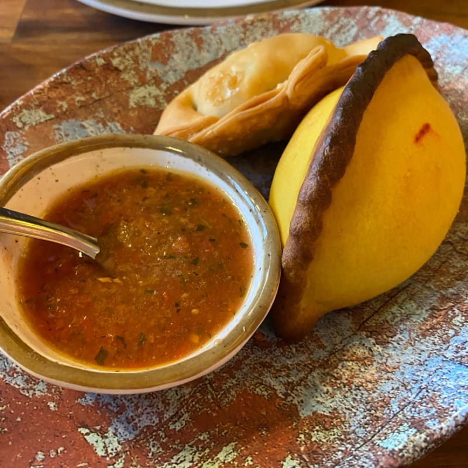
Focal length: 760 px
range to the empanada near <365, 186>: 26.1 centimeters
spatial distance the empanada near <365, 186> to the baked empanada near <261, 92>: 8.5 centimeters
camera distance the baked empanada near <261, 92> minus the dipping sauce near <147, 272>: 5.5 centimeters
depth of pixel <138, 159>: 31.1 centimeters
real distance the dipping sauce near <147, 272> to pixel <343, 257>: 6.9 centimeters
